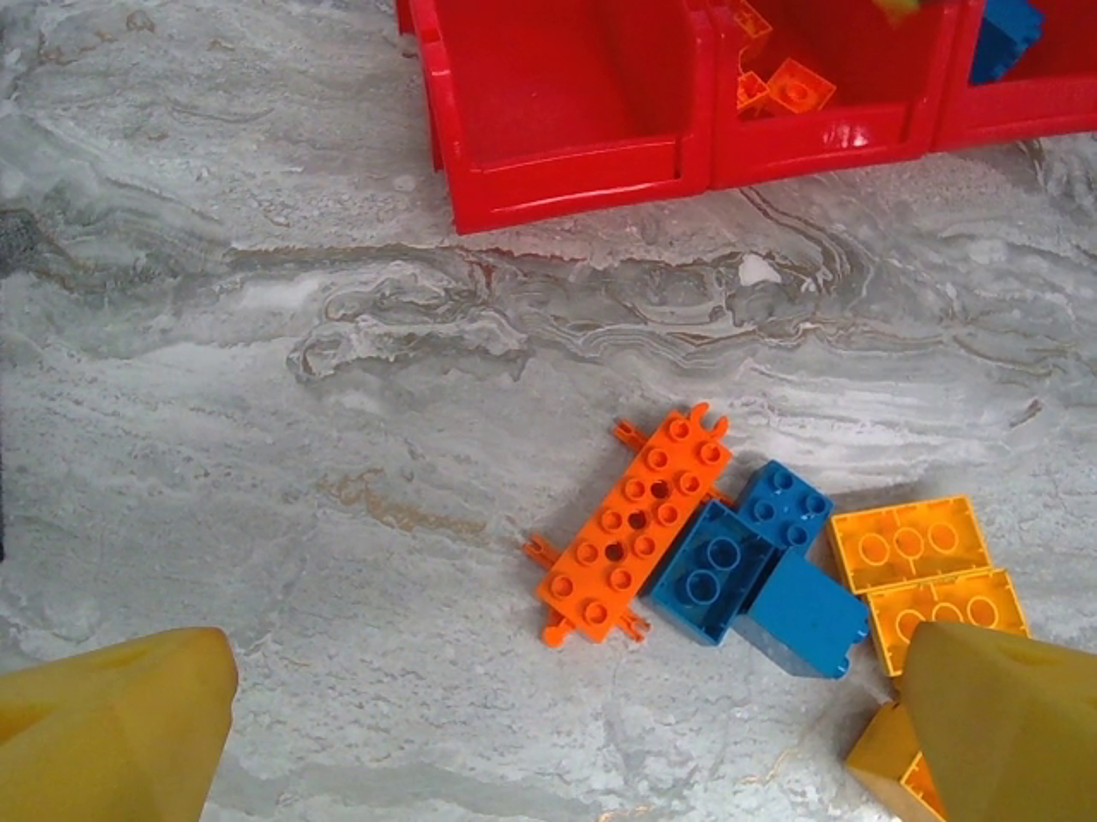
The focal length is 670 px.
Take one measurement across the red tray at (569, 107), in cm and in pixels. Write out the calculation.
Actual size: about 12.0 cm
Edge pixels: (431, 117), (711, 71)
Size in pixels = sqrt((711 - 431)^2 + (117 - 71)^2) = 284 px
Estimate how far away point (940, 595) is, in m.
0.270
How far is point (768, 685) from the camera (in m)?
0.270
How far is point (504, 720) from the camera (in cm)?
25.5
